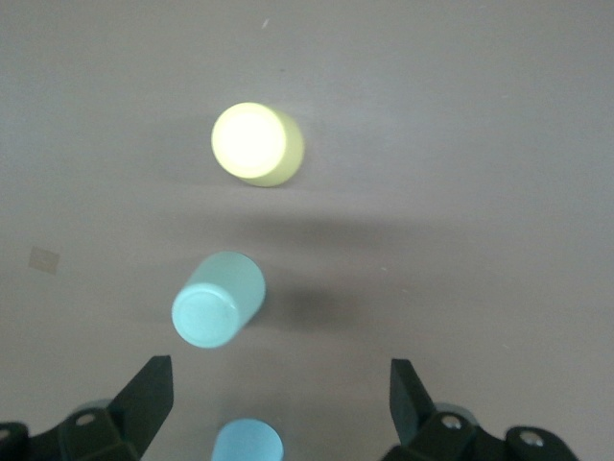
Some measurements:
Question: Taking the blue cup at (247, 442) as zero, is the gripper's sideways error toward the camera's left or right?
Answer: right

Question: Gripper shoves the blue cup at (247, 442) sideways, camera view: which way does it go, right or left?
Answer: left

